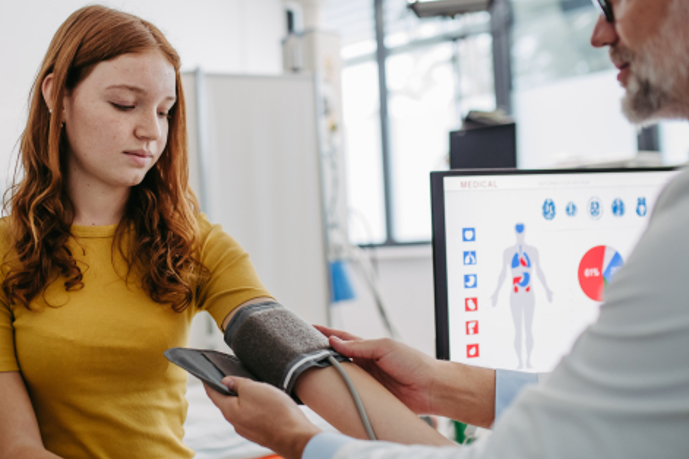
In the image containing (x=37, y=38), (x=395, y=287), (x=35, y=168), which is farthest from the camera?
(x=395, y=287)

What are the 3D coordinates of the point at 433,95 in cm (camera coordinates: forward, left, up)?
(465, -63, 95)

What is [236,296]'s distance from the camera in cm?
113

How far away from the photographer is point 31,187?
1.12 metres

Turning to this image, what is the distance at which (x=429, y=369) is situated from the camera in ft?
3.54

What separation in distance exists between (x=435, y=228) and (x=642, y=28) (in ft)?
1.84

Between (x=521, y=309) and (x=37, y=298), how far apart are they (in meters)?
0.88

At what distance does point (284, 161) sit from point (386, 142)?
175 cm

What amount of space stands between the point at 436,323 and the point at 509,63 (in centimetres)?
346

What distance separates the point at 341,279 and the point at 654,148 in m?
1.93

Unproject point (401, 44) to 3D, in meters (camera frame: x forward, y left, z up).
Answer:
(4.72, -0.41, 1.34)

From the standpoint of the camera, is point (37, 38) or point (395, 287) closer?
point (37, 38)

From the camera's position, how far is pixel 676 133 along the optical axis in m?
3.69

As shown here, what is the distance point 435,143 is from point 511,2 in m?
1.05

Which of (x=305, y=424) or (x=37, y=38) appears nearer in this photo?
(x=305, y=424)

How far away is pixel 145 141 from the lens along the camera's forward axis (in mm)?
1106

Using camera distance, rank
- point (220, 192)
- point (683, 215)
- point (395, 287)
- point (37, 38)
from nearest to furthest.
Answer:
point (683, 215)
point (220, 192)
point (37, 38)
point (395, 287)

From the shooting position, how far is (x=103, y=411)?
102cm

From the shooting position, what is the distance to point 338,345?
105 cm

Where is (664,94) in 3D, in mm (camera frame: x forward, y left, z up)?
(737, -353, 149)

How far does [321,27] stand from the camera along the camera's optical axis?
3.30m

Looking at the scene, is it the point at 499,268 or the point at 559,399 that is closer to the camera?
the point at 559,399

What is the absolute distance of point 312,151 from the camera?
10.8 ft
